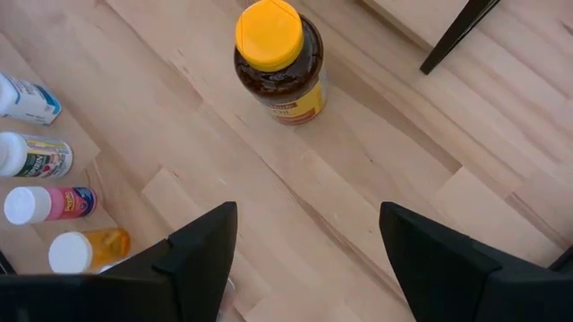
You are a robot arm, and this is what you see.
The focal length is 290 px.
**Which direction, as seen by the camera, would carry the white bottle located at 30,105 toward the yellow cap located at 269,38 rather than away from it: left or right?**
right

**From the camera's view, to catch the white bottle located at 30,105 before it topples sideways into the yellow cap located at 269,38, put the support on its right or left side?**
right

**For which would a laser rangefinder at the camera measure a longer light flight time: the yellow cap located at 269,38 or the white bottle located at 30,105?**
the white bottle

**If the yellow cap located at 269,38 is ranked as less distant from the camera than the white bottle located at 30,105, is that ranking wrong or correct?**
correct

